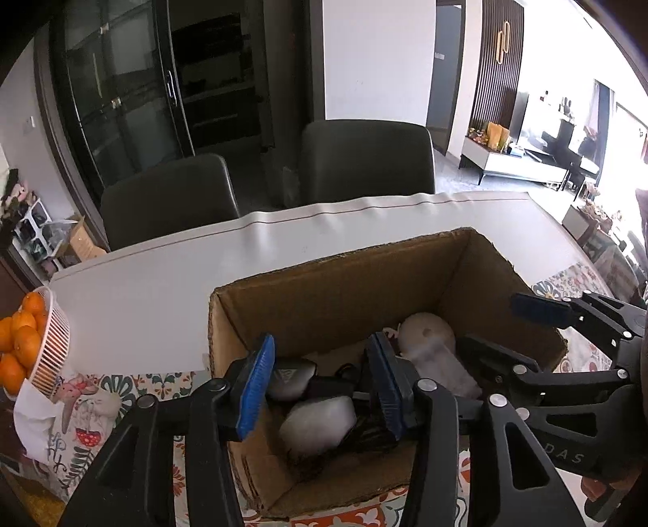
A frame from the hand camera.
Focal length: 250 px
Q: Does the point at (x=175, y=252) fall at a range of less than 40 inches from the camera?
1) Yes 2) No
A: 1
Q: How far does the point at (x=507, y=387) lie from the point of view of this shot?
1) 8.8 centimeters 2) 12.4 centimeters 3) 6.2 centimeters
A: 1
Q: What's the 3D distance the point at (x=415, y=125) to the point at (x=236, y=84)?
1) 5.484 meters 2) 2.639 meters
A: 2
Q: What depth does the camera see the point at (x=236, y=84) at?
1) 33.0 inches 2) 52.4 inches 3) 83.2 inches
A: 3
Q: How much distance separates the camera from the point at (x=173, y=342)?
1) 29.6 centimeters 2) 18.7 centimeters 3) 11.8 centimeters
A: 1
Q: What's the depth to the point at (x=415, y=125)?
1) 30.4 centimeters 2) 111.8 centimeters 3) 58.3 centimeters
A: 3
